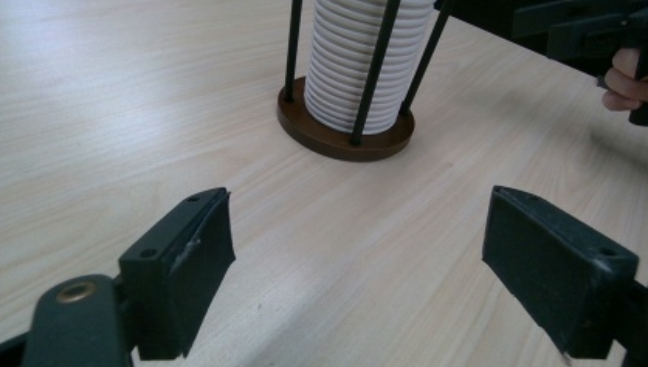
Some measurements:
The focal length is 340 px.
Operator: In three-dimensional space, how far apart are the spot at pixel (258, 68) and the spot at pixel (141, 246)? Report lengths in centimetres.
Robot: ~26.6 cm
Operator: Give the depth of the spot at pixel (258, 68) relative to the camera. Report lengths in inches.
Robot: ~12.0 in
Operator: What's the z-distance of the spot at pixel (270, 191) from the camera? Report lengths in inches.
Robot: ~7.8 in
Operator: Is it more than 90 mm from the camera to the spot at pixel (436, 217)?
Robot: yes
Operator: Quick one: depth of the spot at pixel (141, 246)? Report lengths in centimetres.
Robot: ~6.6 cm
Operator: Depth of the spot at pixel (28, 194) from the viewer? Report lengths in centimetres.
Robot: ~16.6 cm
